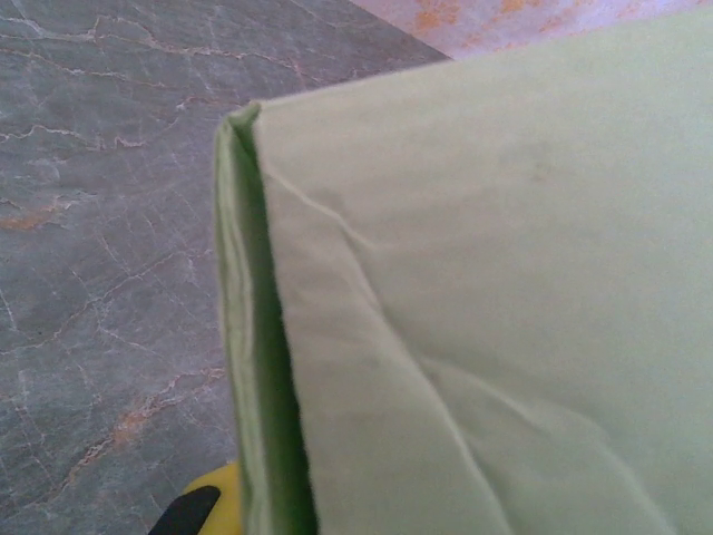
### Would you say the spot at (406, 56) or the spot at (124, 349) is farther from the camera?
spot at (406, 56)

### Let me know whether the spot at (98, 443) is farther from the camera than 0.3 m. Answer yes or no.
no

### What's the distance from my viewpoint to the spot at (32, 142)? I need it in meters.
0.200

### Check: the spot at (182, 48) nearer than 0.12 m to camera? Answer yes or no.
no

### The spot at (32, 142) and the spot at (406, 56): distance? I need it in meters.
0.360

### Distance of the spot at (75, 428) relative to the spot at (124, 349)? I need it in meters.
0.037

### How far would I have to move to get from the spot at (182, 48) to the spot at (98, 443) in a straight line? I need it in meters.
0.228

